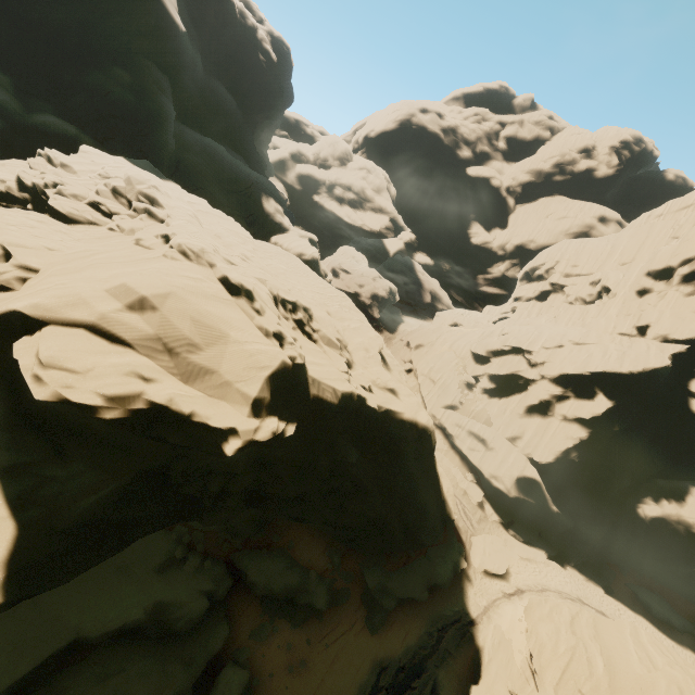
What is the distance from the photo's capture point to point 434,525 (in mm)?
23234

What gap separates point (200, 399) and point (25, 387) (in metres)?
4.33

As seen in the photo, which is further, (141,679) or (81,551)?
(141,679)

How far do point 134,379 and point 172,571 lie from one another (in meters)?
14.2

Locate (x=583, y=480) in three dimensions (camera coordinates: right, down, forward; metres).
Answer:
(22.22, 12.51, 32.69)

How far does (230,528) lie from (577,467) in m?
31.6

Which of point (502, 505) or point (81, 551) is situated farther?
point (502, 505)

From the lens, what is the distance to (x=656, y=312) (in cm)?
3756

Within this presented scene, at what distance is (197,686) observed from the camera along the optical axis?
16.3m

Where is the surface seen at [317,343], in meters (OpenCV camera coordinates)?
(-1.68, -0.21, 19.52)

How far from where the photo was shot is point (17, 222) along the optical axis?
43.9 feet

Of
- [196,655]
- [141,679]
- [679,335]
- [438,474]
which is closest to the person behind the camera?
[141,679]

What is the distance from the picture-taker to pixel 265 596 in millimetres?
19484

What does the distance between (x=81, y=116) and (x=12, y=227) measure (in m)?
22.6

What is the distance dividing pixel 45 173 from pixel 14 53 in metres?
18.1

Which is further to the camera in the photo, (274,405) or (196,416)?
(274,405)

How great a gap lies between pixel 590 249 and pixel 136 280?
62.9m

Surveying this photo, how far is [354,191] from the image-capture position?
7881 centimetres

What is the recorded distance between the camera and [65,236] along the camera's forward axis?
1444 centimetres

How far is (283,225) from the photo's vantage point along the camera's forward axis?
4316 cm

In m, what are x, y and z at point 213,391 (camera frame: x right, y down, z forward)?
(-4.28, 1.41, 11.10)

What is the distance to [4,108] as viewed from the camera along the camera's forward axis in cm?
2347

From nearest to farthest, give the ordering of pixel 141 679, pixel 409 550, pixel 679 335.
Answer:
pixel 141 679 → pixel 409 550 → pixel 679 335
